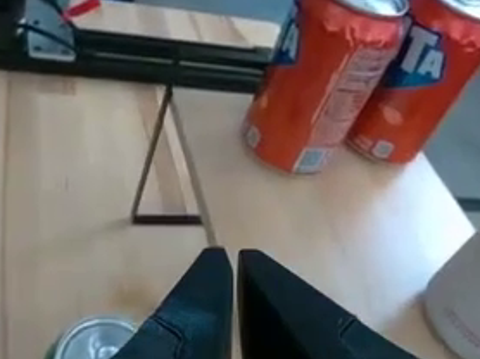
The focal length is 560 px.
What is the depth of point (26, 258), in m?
0.450
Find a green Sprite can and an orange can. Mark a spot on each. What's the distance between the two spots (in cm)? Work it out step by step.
Green Sprite can: pixel (94, 340), depth ≈ 28.0 cm
Orange can: pixel (342, 31), depth ≈ 29.9 cm
Gap across the image ≈ 20.5 cm
Depth gap = 29.9 − 28.0 = 1.9 cm
Straight-line distance = √(gap across the image² + depth gap²) = √(20.5² + 1.9²) = 20.6 cm
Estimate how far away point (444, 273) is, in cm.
30.9
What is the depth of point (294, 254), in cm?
32.7
